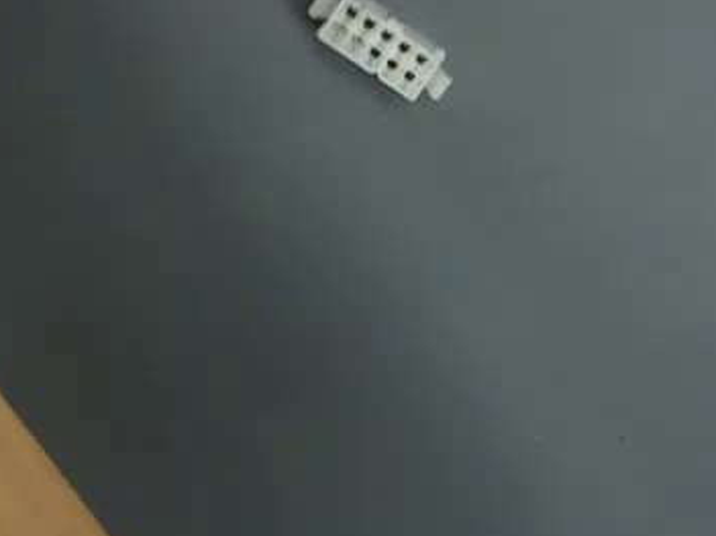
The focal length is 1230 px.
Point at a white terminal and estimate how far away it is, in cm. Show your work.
Pixel: (360, 27)
Edge pixels: (363, 69), (397, 19)
Span in the image = √((397 - 363)² + (69 - 19)²) = 60 px
Actual span ≈ 1.3 cm
Distance = focal length × actual span / span in the image = 1230 × 1.3 / 60 = 26.6 cm
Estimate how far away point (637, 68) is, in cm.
27.0
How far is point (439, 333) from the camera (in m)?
0.28
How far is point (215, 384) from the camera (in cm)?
27.2
